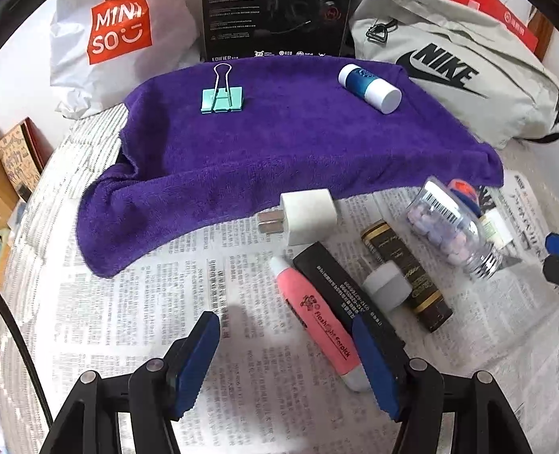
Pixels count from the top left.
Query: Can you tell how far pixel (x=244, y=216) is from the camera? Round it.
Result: 16 centimetres
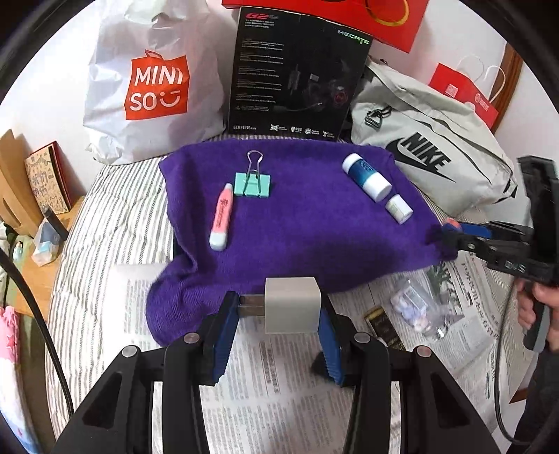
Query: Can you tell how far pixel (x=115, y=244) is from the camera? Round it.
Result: 20 centimetres
